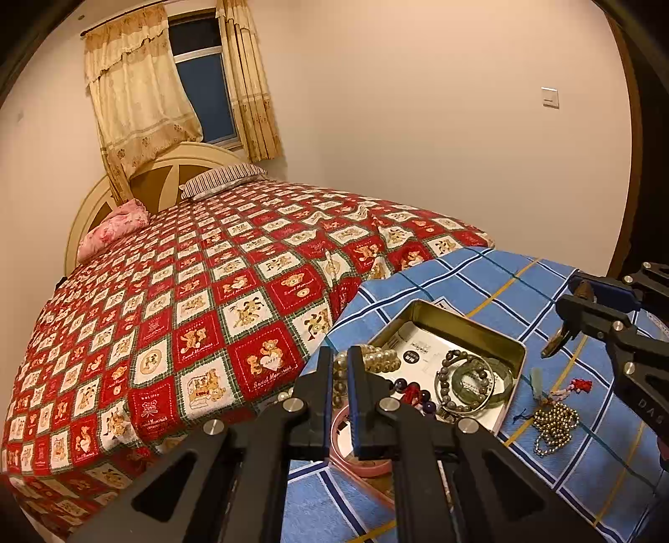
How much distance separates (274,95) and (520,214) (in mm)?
2105

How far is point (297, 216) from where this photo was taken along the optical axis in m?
0.773

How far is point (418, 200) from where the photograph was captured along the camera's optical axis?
1.592 meters

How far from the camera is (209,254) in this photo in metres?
0.654

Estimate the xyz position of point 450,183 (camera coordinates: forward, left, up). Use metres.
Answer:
(1.319, -0.670, 0.617)

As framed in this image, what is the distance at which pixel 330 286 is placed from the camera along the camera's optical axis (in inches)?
16.42

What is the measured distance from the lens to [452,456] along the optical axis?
0.060 metres

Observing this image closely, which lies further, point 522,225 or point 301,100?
point 301,100

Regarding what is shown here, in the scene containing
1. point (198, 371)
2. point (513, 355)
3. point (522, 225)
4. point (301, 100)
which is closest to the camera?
point (513, 355)

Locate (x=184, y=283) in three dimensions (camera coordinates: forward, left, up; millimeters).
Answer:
(520, 352, 11)

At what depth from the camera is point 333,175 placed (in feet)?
7.263

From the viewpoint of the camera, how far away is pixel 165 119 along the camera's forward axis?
128.7cm

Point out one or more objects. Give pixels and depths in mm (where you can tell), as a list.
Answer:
- light switch [550,97]
- red patterned quilt [209,293]: 449 mm
- gold ball-chain [554,426]
- pearl necklace [376,357]
- blue checked tablecloth [523,288]: 325 mm
- green bangle [481,382]

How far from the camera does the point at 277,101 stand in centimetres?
178.5

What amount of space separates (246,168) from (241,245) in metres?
1.268

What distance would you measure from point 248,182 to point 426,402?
5.884ft

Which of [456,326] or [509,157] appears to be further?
[509,157]

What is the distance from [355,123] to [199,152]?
1228mm
